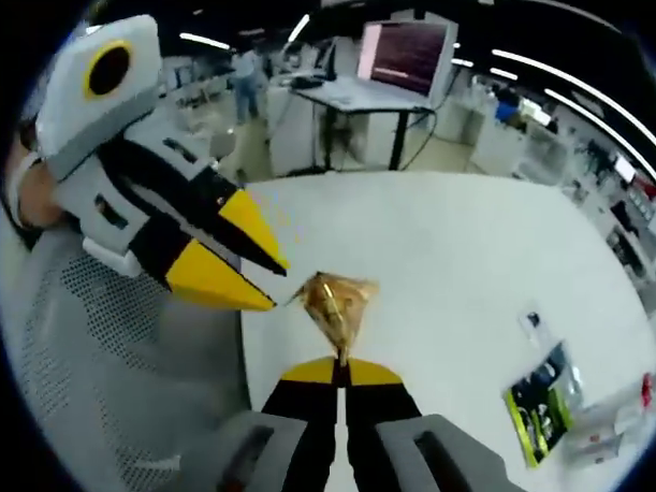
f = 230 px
> Is the surface at (283, 344) less than 10 cm away from where the picture was taken? (yes/no)
no
> distance camera the surface at (370, 163)
Measure in centimeters.
192.2 cm
> In this picture, how far from the camera is the surface at (513, 176)? Measure in centimeters.
138.3 cm
> Can you tell how far the surface at (281, 342) is from the camera? Measure in centimeters.
19.5 cm
> Can you see whether the surface at (422, 167) or the surface at (171, 330) is farther from the camera?
the surface at (422, 167)
